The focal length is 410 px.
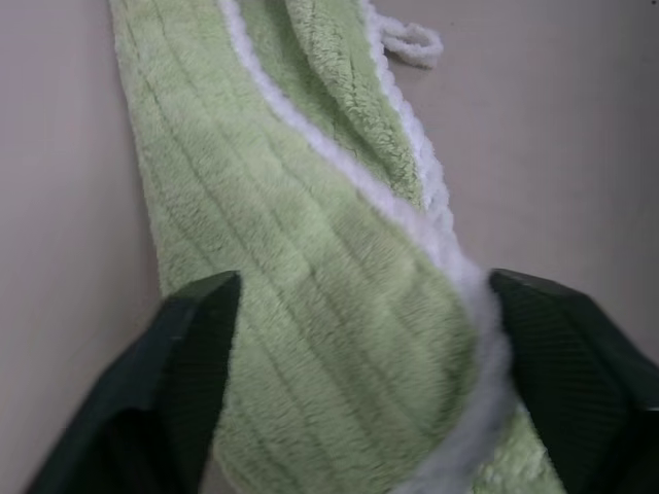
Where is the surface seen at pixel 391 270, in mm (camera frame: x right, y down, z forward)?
(16, 6, 104)

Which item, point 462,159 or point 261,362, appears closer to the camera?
point 261,362

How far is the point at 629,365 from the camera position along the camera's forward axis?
0.06 metres

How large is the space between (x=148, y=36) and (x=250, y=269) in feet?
0.38

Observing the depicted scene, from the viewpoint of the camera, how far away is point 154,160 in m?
0.14

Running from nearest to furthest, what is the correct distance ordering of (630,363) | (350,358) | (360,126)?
(630,363)
(350,358)
(360,126)

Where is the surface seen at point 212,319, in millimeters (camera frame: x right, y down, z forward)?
(-23, 14, 79)

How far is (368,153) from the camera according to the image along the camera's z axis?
14.3cm

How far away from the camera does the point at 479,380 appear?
8.5cm

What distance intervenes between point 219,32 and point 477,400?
0.536 feet

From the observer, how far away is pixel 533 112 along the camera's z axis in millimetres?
169

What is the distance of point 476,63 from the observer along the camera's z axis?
0.587 ft

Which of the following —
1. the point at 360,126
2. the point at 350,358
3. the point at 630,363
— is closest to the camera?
the point at 630,363

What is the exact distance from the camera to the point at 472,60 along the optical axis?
180 mm

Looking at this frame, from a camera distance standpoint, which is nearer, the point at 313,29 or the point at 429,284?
the point at 429,284

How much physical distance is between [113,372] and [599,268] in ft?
0.51

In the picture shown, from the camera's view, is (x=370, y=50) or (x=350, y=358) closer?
(x=350, y=358)

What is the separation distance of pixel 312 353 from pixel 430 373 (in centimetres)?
3.0

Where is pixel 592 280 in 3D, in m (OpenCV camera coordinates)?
(0.093, 0.011, 0.143)

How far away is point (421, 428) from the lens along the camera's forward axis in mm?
85

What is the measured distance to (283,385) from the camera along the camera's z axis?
0.323 feet

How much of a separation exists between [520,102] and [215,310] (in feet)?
0.51

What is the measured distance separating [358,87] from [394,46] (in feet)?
0.16
